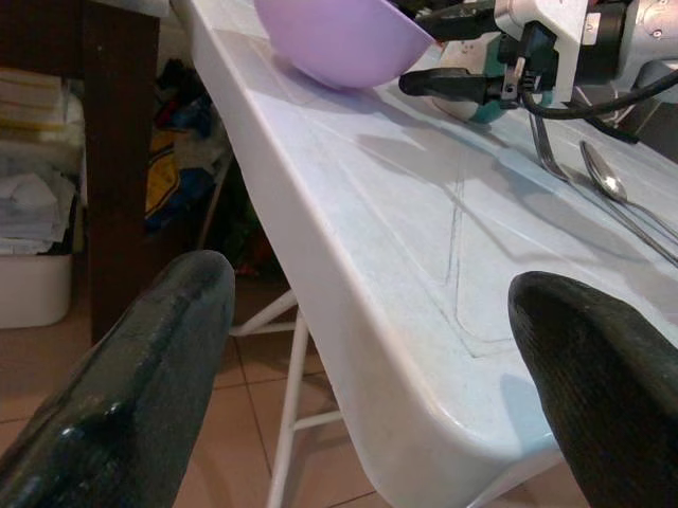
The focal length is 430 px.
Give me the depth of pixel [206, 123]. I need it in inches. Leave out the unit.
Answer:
33.5
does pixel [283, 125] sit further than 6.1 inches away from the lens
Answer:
yes
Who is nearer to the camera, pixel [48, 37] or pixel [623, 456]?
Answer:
pixel [623, 456]
